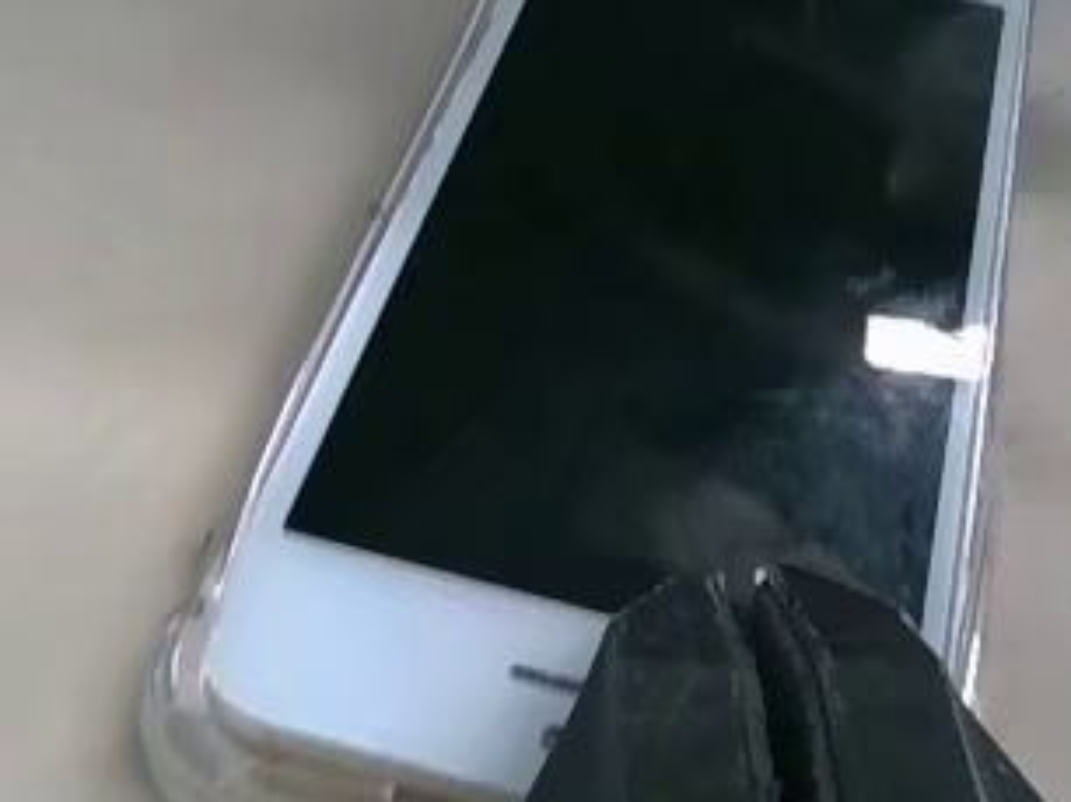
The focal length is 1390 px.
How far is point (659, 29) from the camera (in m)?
0.15
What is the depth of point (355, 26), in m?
0.16
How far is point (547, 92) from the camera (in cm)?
14.4
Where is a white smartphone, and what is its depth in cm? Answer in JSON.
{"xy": [666, 320], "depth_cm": 12.7}
